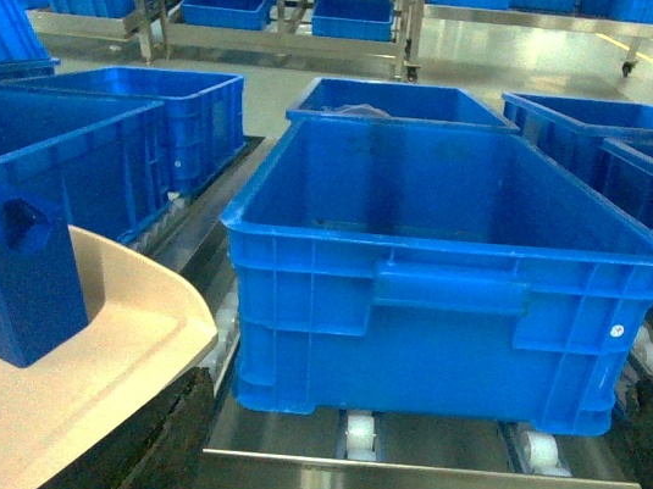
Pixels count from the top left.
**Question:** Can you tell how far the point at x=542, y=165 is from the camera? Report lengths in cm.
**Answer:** 59.0 cm

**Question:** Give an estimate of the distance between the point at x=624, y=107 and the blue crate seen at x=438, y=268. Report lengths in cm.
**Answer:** 100.5 cm

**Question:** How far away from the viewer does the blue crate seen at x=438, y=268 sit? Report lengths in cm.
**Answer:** 32.8 cm

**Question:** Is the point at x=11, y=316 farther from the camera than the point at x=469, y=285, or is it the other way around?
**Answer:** the point at x=469, y=285

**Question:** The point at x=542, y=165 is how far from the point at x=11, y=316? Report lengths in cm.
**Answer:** 56.0 cm

